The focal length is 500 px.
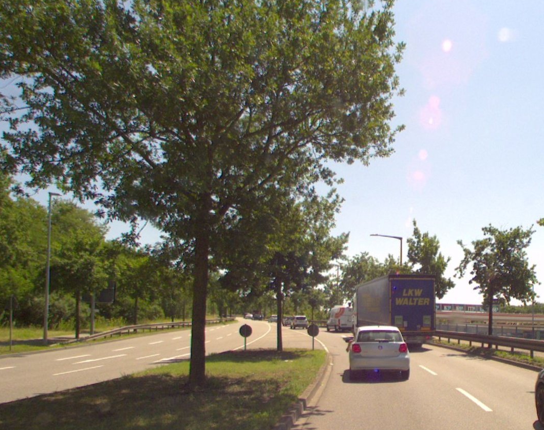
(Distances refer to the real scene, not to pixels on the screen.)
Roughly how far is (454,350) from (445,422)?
1796 cm

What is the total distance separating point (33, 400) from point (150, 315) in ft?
218

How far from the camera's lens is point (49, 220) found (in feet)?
251

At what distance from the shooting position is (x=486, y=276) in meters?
22.3

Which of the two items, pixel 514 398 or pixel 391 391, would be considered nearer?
pixel 514 398

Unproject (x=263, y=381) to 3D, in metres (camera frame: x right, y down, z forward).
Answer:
(-0.19, 3.79, 11.41)

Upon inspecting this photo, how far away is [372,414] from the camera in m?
7.73

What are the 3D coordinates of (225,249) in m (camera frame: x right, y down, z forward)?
(-0.92, 0.77, 11.45)

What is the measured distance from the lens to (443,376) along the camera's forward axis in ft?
41.6

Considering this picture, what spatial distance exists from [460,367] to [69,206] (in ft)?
38.8

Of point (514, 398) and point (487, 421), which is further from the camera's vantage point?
point (514, 398)

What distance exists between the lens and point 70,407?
894 centimetres

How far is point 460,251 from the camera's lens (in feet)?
81.4

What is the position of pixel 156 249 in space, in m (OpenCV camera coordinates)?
(-2.53, 0.87, 12.53)

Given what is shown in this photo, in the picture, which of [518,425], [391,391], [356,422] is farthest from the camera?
[391,391]

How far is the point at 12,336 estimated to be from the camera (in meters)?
36.4

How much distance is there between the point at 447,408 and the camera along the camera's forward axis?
26.2 feet

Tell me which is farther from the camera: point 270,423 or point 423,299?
point 423,299

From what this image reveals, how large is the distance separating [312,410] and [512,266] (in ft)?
55.4

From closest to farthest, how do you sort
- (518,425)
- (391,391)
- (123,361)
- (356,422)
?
(518,425) < (356,422) < (391,391) < (123,361)

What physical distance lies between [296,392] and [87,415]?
11.6 ft

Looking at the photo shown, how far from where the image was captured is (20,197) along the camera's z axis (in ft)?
28.6

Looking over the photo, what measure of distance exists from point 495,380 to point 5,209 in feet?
80.0
